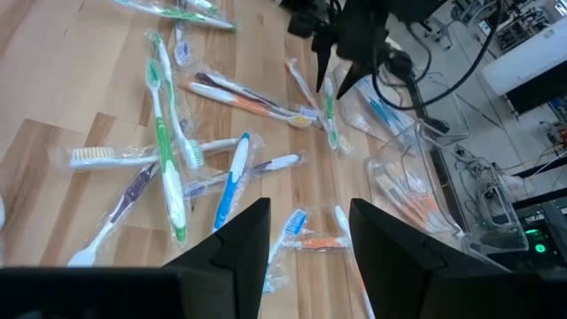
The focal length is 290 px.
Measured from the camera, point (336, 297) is 33 cm away.
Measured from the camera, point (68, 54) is 27 cm away.
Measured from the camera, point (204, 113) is 33 cm away.
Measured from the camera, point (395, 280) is 7 cm away.
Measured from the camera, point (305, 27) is 38 cm away.
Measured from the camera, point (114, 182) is 24 cm away.
